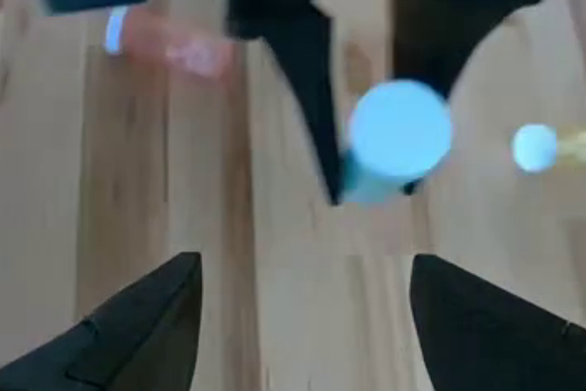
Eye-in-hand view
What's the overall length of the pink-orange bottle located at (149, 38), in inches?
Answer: 2.7 inches.
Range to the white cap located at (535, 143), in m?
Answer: 0.297 meters.
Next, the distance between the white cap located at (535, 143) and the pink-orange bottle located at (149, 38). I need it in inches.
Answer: 8.7 inches.
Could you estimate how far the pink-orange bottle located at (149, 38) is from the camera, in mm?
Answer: 289 millimeters.
